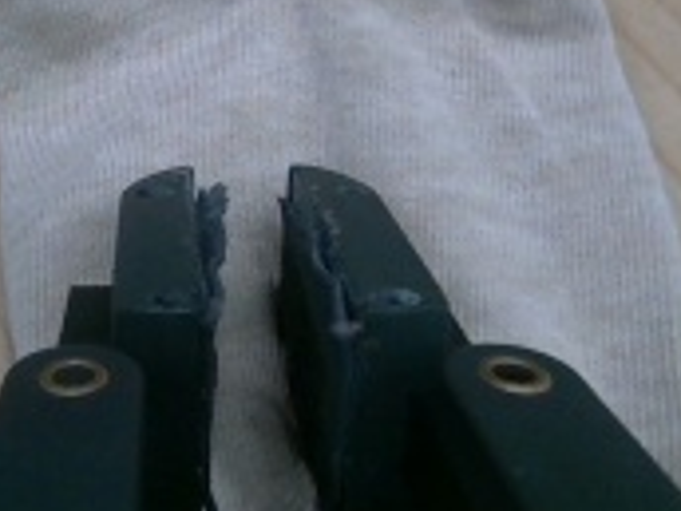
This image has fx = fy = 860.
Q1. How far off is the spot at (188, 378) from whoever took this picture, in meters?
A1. 0.075 meters.

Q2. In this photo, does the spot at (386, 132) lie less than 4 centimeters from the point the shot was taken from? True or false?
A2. False.

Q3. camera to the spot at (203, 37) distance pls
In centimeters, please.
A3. 11.8 centimeters.

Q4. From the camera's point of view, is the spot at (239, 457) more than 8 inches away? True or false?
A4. False.

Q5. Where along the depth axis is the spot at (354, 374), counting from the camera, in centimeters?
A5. 7.6 centimeters.

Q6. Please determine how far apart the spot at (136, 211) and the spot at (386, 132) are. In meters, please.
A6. 0.034 meters.

